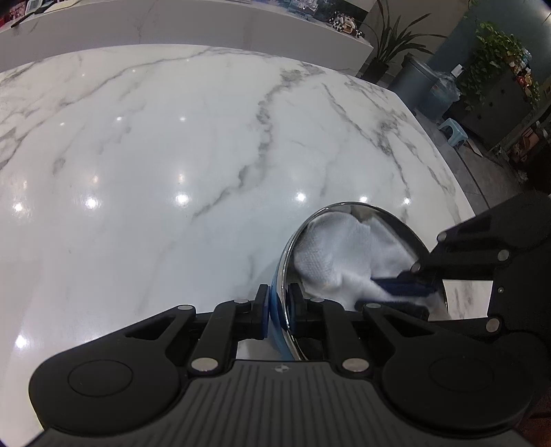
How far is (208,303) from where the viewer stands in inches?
6.94

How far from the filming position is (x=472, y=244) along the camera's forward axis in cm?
12.3

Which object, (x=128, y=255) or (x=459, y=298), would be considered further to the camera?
(x=459, y=298)

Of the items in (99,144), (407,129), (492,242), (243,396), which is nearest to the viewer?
(243,396)

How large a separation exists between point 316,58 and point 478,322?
1.61 meters

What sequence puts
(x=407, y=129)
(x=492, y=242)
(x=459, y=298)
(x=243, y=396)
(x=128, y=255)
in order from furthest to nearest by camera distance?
(x=407, y=129) → (x=459, y=298) → (x=128, y=255) → (x=492, y=242) → (x=243, y=396)

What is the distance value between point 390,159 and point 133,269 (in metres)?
0.37

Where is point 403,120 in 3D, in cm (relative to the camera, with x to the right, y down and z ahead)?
(26.6, -23.8, 47.7)

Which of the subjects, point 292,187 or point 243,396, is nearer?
point 243,396

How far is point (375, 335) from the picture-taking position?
0.263ft

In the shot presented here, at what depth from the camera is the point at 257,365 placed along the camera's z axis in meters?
0.06

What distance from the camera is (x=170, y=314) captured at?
0.09 metres

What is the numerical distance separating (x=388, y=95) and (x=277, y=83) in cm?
33.2

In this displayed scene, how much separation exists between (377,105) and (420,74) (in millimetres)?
1366

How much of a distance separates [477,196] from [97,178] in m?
2.10

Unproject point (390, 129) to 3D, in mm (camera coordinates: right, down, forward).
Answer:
(205, -186, 421)

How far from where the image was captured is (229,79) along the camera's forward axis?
1.048 ft

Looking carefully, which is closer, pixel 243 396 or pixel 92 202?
pixel 243 396

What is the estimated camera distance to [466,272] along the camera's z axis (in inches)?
4.67

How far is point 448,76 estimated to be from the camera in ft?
5.00

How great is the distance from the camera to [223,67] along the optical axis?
333mm

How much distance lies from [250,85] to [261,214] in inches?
8.64

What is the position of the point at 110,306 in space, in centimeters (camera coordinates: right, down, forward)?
(-12.0, 5.4, 14.7)
